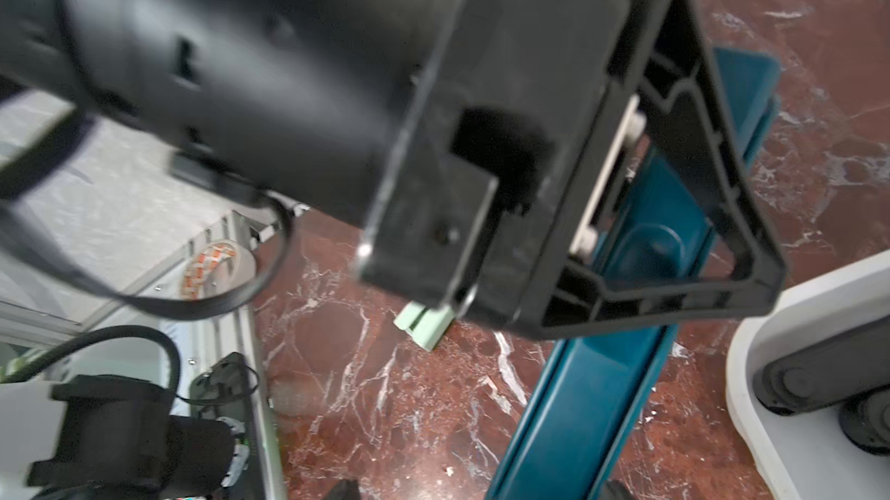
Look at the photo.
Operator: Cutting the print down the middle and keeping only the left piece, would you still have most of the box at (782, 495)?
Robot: No
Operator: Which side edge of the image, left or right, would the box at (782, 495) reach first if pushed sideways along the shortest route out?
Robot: Right
